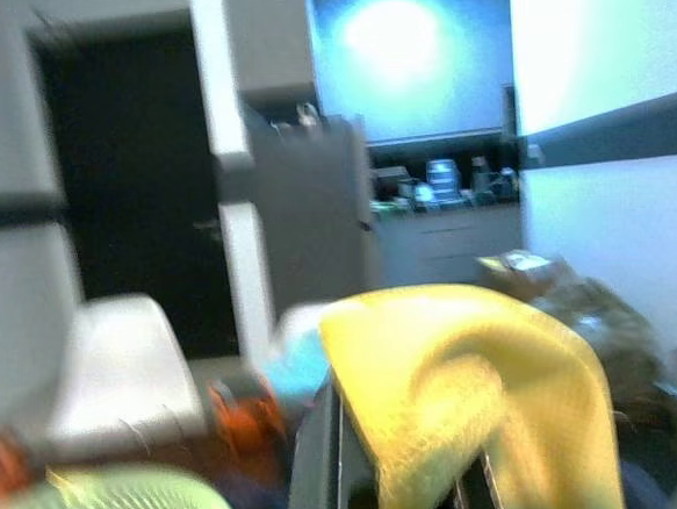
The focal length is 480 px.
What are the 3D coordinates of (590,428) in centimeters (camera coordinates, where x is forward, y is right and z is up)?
(7.8, 4.2, -2.9)

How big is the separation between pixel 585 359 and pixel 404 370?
1.29 inches

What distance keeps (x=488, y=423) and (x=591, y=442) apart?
0.019 meters

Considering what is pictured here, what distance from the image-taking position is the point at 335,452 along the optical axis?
0.234 feet

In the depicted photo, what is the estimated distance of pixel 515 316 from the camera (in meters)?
0.082

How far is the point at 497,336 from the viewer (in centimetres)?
8.0

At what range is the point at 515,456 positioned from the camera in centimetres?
7.8

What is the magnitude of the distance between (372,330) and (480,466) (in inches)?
1.07

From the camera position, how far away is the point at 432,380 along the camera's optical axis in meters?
0.074

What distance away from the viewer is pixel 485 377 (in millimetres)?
79

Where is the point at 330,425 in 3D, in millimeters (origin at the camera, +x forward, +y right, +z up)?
(74, -1, -27)

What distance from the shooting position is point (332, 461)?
0.230ft

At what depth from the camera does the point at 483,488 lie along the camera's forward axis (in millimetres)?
69

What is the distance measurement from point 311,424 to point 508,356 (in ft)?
0.115

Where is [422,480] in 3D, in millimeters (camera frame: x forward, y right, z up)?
(65, 12, -31)

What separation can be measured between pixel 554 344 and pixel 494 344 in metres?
0.011

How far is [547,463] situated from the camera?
7.8 cm
